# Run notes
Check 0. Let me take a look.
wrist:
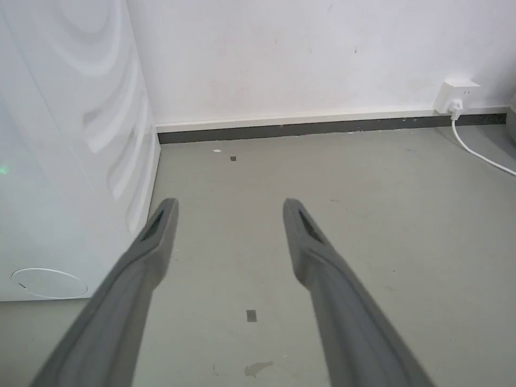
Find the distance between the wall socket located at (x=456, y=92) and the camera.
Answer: I'd estimate 812 millimeters.
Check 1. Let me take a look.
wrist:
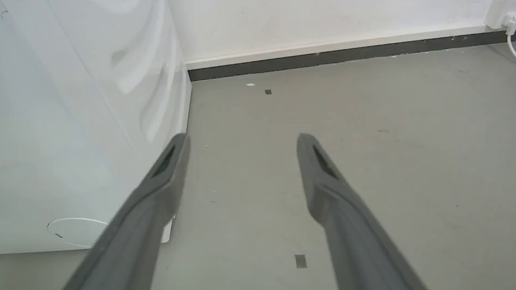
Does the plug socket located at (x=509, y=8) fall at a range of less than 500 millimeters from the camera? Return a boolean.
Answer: False
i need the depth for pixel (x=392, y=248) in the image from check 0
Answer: I'd estimate 588 millimeters.
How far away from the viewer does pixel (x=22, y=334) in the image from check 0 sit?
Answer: That's 401 millimeters.
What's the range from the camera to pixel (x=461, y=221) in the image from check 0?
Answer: Around 650 millimeters.
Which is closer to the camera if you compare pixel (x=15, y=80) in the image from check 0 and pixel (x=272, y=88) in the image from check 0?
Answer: Pixel (x=15, y=80) in the image from check 0 sits closer.
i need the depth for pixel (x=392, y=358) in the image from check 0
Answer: 60 millimeters, roughly.
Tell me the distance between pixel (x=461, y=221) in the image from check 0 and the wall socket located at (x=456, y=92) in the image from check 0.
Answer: 403 millimeters or so.
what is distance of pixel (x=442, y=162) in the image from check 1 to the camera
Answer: 556 millimeters, roughly.
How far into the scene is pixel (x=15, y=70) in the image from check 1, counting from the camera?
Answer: It's about 192 millimeters away.
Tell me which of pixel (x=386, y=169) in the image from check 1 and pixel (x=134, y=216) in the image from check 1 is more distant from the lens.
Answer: Pixel (x=386, y=169) in the image from check 1 is more distant.
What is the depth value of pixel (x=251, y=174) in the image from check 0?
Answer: That's 726 millimeters.
